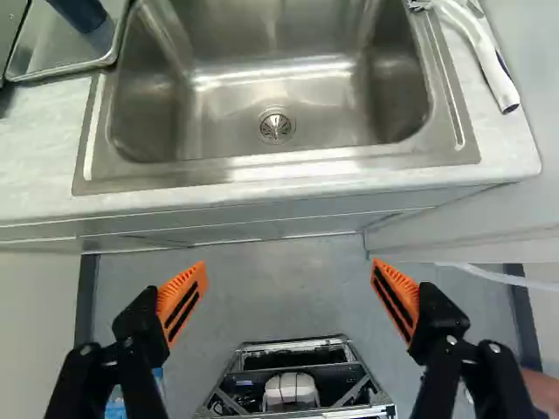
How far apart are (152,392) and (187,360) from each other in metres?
1.205

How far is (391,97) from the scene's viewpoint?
0.411 meters

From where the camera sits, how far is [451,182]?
0.306 meters

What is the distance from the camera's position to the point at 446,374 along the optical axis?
0.088 meters

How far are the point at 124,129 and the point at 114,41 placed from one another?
151 millimetres

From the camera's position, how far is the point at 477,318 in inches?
40.87

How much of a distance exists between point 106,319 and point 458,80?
5.200 ft

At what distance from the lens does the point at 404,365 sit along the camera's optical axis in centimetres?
99.2

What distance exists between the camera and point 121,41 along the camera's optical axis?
370 mm

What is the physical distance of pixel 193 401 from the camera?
99.1 centimetres

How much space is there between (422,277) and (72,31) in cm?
147.6

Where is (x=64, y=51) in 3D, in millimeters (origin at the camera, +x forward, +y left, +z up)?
(364, 409, 306)

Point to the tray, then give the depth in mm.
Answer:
(64, 64), 359 mm

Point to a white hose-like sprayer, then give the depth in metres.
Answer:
[482, 54], 0.314 metres

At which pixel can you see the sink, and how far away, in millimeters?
[229,104], 554 millimeters

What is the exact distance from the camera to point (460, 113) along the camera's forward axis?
1.022ft

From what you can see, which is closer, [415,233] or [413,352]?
[413,352]

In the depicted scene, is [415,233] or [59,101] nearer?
[59,101]

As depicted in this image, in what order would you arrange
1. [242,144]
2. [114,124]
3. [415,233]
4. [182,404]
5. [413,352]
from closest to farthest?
[413,352], [114,124], [242,144], [415,233], [182,404]

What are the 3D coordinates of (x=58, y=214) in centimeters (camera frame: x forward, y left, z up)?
(32.6, 36.4, 0.6)
